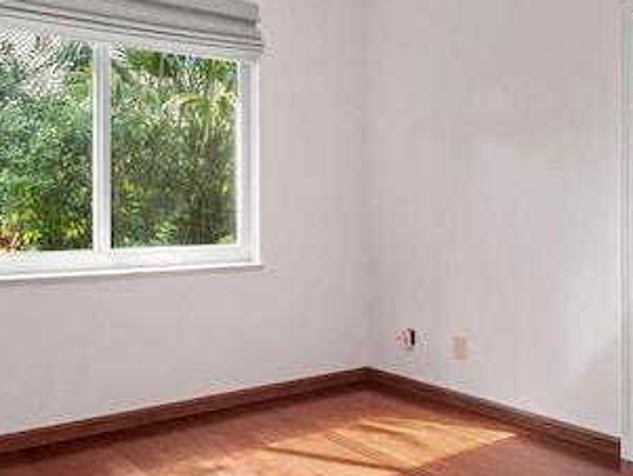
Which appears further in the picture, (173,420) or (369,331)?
(369,331)

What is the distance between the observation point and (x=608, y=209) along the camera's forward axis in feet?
10.5

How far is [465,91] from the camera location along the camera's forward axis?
3.78m

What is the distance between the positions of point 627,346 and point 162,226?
2.28 meters

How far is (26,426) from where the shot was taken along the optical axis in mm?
2969

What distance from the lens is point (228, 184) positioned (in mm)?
3876

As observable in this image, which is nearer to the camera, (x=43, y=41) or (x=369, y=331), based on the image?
(x=43, y=41)

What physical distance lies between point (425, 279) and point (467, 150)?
2.54 ft

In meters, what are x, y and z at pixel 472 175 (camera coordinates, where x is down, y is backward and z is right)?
(-0.34, -3.78, 0.82)

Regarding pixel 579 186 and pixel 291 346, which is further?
pixel 291 346

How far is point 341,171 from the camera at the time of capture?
427cm

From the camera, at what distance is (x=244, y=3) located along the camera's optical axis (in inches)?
147

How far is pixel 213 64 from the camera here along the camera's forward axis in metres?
3.78

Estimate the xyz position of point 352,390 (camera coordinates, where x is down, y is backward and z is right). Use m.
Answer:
(0.91, -4.12, 0.20)

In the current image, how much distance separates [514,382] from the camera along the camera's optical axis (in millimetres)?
3593

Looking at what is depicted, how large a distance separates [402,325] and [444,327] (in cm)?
32

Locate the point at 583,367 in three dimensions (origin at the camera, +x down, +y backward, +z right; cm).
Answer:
(59, -330, 121)

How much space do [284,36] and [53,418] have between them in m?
2.43

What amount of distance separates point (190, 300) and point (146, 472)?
1.01m

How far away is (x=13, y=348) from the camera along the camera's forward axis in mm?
2926

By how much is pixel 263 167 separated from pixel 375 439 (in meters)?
1.59
